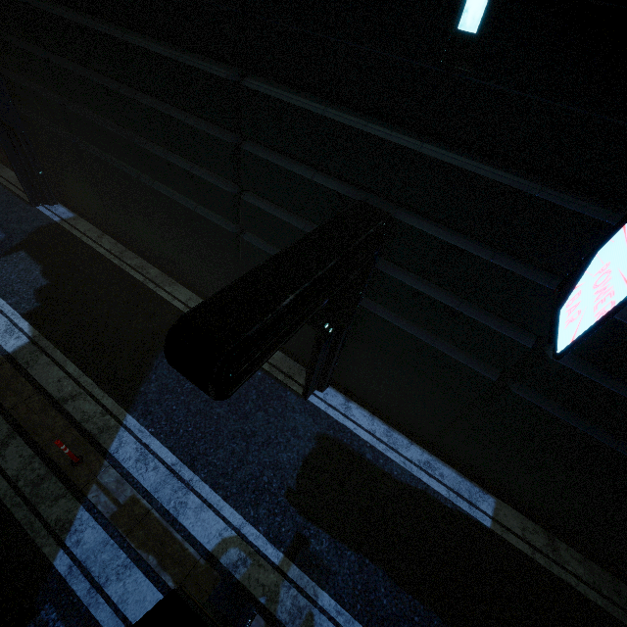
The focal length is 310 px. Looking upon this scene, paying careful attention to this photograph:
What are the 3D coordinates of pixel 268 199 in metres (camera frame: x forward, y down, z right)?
(5.99, -2.18, -0.85)

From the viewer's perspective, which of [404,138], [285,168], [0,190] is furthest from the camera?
[0,190]

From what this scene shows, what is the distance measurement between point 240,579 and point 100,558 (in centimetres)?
234

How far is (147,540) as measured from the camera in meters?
5.44

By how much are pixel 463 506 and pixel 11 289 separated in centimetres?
1267

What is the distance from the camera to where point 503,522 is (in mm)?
6621

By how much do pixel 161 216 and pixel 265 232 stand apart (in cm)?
407

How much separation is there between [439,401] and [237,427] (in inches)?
175

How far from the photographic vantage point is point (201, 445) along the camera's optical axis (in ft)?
21.9

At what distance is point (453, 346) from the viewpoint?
5582mm

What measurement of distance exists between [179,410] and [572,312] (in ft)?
23.7

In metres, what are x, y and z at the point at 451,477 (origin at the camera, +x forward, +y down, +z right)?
(7.09, 3.71, 3.11)

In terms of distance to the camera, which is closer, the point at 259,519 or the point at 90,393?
the point at 259,519

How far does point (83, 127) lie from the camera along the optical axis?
8.09 meters

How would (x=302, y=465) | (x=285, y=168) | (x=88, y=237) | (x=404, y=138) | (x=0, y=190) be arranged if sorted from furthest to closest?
(x=0, y=190), (x=88, y=237), (x=302, y=465), (x=285, y=168), (x=404, y=138)

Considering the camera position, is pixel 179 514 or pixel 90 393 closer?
pixel 179 514

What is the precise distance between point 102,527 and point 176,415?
2207mm

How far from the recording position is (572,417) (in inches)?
195

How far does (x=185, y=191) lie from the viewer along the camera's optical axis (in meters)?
7.18

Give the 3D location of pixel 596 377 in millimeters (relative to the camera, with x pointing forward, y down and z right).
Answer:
(4398, 900, 3965)

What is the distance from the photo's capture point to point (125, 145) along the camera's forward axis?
750 cm

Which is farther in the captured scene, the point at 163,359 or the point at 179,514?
the point at 163,359

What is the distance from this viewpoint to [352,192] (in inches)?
196
